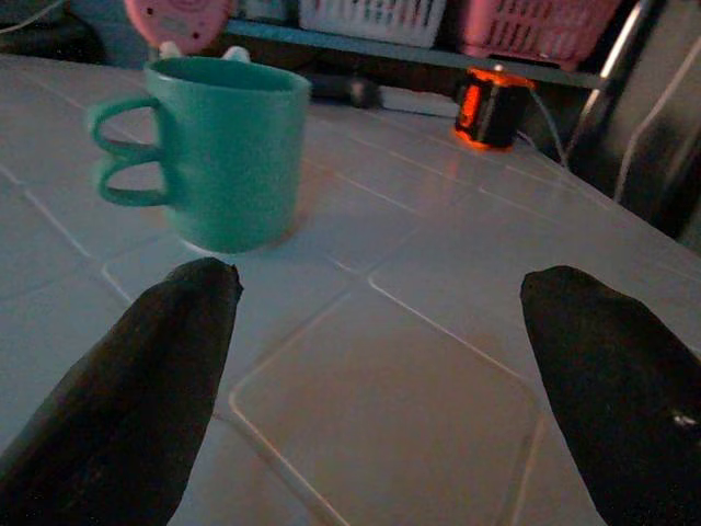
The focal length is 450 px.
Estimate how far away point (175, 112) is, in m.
0.199
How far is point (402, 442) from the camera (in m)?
0.159
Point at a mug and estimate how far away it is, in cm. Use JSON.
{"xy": [225, 148], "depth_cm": 20.6}
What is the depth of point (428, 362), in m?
0.198
